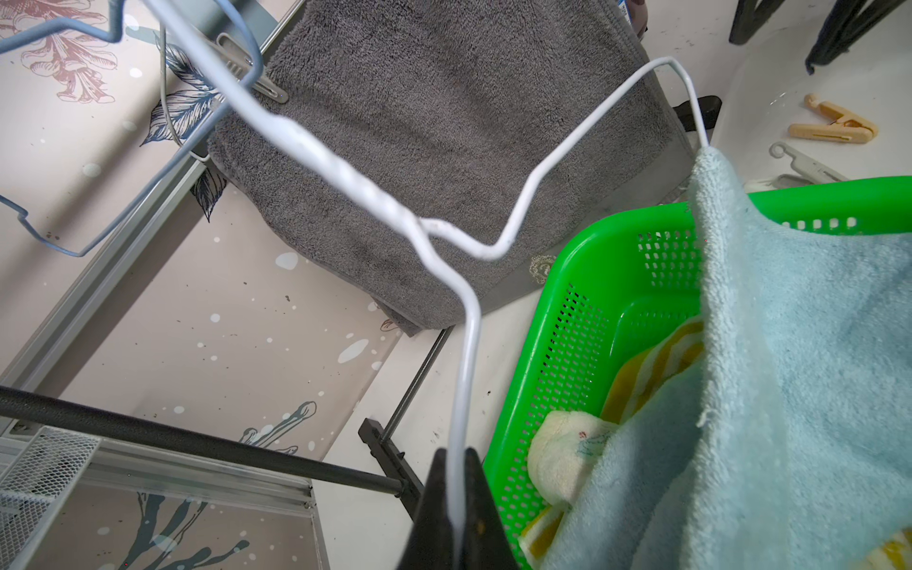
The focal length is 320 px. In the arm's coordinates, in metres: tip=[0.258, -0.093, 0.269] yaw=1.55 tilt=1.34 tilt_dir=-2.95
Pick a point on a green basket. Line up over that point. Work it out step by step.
Green basket: at (608, 223)
Where the gripper would land: (634, 531)
Gap right in the image ≈ 0.057 m (measured parallel to the ground, though from here the point appears left of the landing spot)
Gap up in the image ≈ 0.223 m
Image right, in the arm's axes = (cos(yaw), sin(yaw)) = (cos(1.55), sin(1.55)) = (0.021, 1.000)
Image up, in the arm's axes = (-sin(yaw), cos(yaw)) = (-1.000, 0.021)
Move = gap right × image right + gap up × image up = 0.057 × (0.021, 1.000) + 0.223 × (-1.000, 0.021) = (-0.222, 0.062) m
New position = tip + move = (0.258, -0.093) + (-0.222, 0.062) = (0.036, -0.031) m
Length of the move = √((-0.222)² + 0.062²) = 0.230 m
Lined up already (within 0.02 m)? 0.230 ≥ 0.02, so no
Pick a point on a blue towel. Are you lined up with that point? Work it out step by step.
Blue towel: at (790, 346)
Where the gripper would land: (634, 531)
Gap right in the image ≈ 0.111 m
Gap up in the image ≈ 0.076 m
Image right, in the arm's axes = (cos(yaw), sin(yaw)) = (cos(1.55), sin(1.55)) = (0.021, 1.000)
Image up, in the arm's axes = (-sin(yaw), cos(yaw)) = (-1.000, 0.021)
Move = gap right × image right + gap up × image up = 0.111 × (0.021, 1.000) + 0.076 × (-1.000, 0.021) = (-0.074, 0.113) m
New position = tip + move = (0.258, -0.093) + (-0.074, 0.113) = (0.184, 0.020) m
Length of the move = √((-0.074)² + 0.113²) = 0.135 m
Lined up (within 0.02 m)? 0.135 ≥ 0.02, so no
